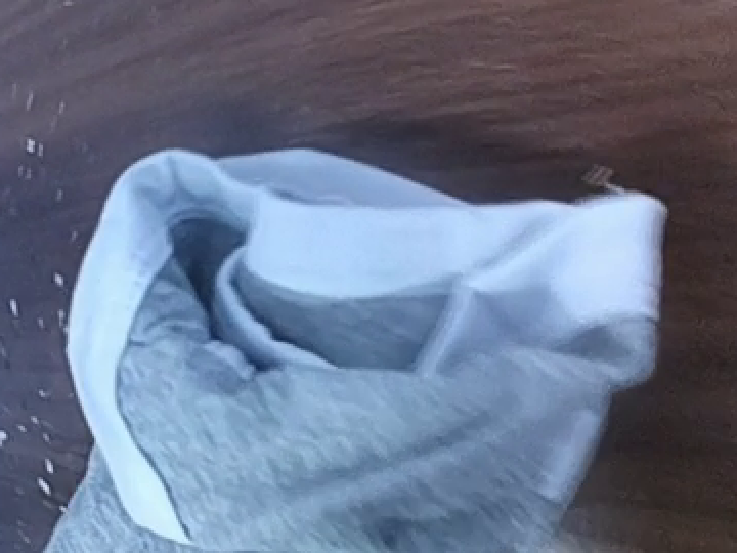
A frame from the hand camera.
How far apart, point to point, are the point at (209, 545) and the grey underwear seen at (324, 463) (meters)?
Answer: Around 0.032m.
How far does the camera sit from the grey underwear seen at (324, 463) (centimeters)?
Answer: Around 11.3cm.
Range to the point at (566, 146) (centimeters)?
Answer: Around 12.9cm.
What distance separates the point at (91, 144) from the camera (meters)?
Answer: Around 0.179m.
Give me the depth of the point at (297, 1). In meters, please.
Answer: Around 0.151m.
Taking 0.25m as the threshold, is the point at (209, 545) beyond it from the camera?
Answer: No.
